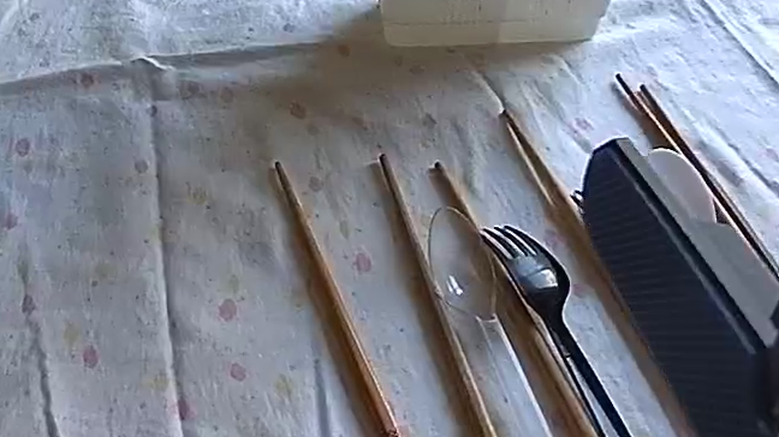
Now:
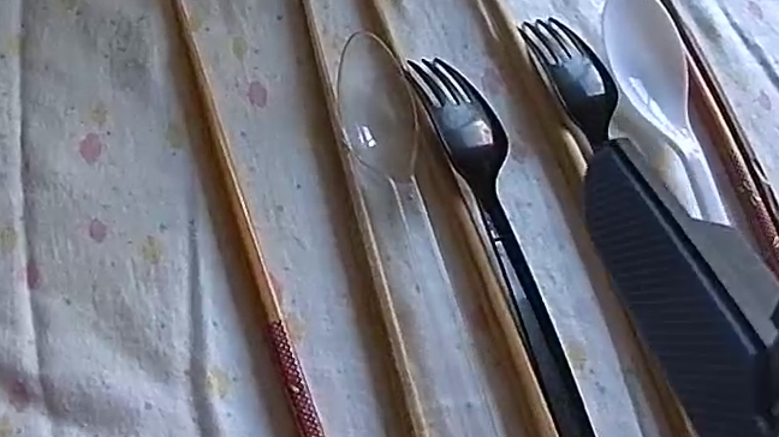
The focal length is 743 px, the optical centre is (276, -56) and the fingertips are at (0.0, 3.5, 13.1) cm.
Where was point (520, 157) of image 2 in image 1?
[580, 293]
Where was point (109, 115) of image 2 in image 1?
[242, 284]
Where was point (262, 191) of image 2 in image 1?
[372, 335]
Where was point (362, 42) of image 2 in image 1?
[445, 216]
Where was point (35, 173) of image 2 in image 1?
[181, 331]
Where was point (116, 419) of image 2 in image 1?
out of view
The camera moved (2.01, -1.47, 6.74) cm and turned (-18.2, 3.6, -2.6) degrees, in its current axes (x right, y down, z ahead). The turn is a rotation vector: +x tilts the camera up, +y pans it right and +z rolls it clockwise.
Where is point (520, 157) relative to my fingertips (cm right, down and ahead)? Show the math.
In image 1: (580, 293)
Lens distortion: too large to triangulate
Depth ≈ 24.4 cm
Right of the camera ≈ 8.6 cm
Down from the camera ≈ 7.5 cm
From the fingertips = (right, down, depth) - fingertips = (8.6, 7.5, 24.4) - (0.0, 3.5, 13.1) = (8.6, 4.0, 11.3) cm
If I closed now, would that point be between the fingertips? no
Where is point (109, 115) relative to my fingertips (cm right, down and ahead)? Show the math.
In image 1: (242, 284)
Lens distortion: too large to triangulate
Depth ≈ 24.8 cm
Right of the camera ≈ -5.8 cm
Down from the camera ≈ 5.9 cm
From the fingertips = (right, down, depth) - fingertips = (-5.8, 5.9, 24.8) - (0.0, 3.5, 13.1) = (-5.8, 2.4, 11.7) cm
If I closed now, would that point be between the fingertips? no
